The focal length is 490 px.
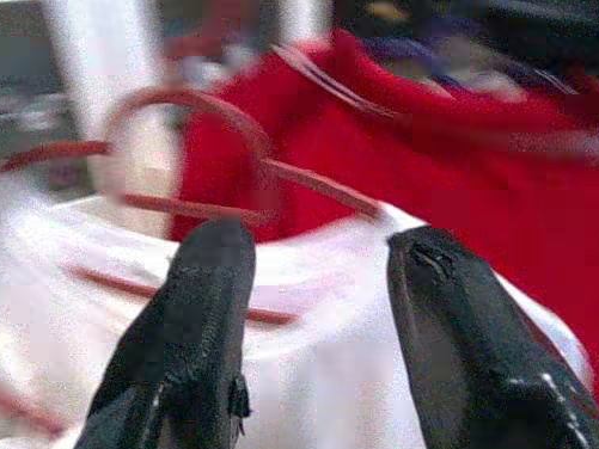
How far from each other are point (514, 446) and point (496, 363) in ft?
0.04

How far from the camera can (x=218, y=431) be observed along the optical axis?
67 mm

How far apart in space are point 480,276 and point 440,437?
0.084 feet

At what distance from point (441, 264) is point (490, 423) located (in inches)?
0.98

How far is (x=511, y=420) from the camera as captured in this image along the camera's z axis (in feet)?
0.20

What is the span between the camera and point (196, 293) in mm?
72

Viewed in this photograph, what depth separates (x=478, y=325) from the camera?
6.8 centimetres

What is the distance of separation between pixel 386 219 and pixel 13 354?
240 millimetres

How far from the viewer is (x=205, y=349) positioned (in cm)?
6.4

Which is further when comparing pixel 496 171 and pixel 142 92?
pixel 496 171

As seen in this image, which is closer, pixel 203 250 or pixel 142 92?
pixel 203 250

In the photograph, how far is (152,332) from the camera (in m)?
0.07

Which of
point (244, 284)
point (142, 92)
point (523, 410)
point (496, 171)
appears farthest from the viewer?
point (496, 171)

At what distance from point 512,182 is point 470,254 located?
22.7 centimetres

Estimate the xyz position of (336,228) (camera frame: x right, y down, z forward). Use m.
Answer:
(0.016, 0.002, 0.219)

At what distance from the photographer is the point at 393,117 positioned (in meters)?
0.29

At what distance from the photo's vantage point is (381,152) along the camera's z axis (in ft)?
0.99

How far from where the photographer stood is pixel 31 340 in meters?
0.28

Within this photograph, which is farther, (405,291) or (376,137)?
(376,137)

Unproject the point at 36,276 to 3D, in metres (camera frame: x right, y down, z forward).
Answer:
(-0.146, 0.029, 0.265)

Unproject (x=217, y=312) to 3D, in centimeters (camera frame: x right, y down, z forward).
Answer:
(-1.2, 1.2, 6.9)

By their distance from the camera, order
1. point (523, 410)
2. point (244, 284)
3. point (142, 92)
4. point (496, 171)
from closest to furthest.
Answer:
point (523, 410) < point (244, 284) < point (142, 92) < point (496, 171)

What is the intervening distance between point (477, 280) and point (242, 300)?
0.122 ft
